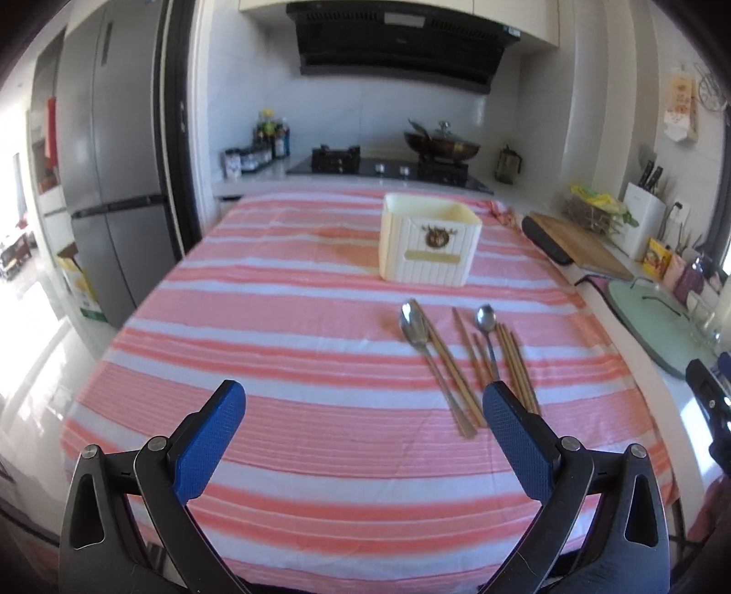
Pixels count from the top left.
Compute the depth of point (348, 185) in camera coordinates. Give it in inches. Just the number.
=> 31.6
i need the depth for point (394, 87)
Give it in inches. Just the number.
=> 41.2
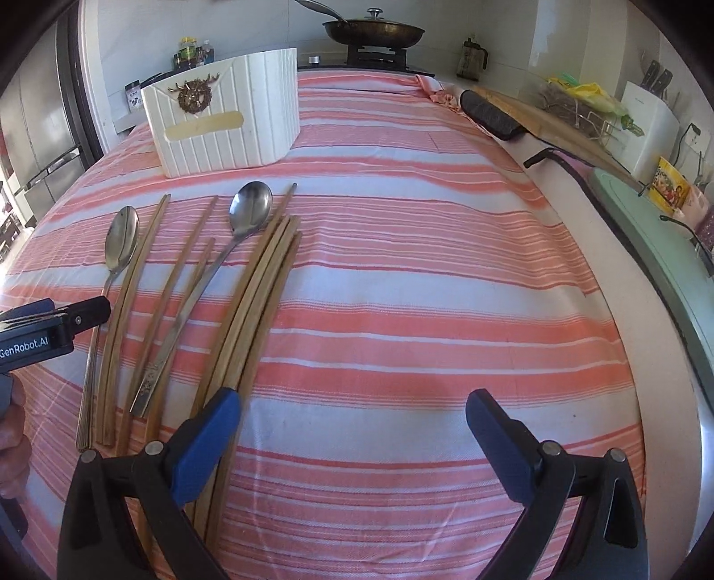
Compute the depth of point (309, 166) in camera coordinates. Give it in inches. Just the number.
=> 9.4
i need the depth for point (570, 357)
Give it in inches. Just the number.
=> 4.9
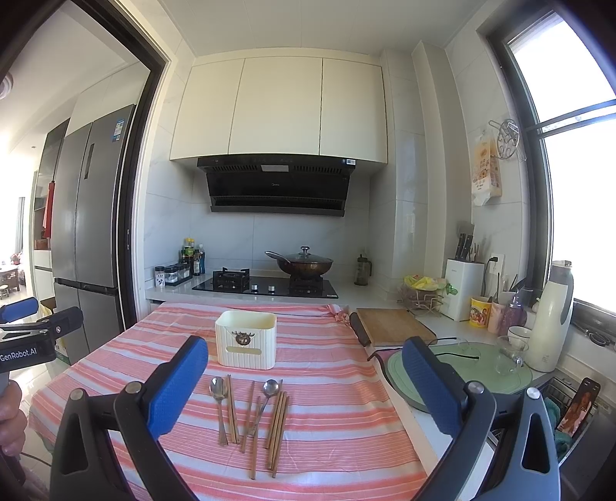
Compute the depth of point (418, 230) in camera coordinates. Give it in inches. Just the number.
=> 42.9
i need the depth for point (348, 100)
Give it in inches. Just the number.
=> 43.3
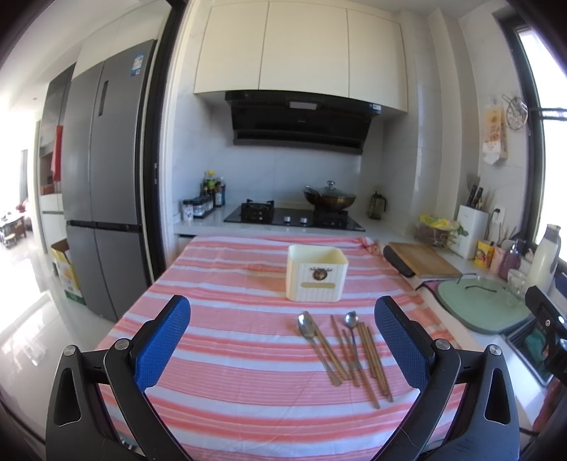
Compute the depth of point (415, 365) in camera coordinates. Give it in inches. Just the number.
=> 2.5
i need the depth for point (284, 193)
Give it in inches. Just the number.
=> 60.4
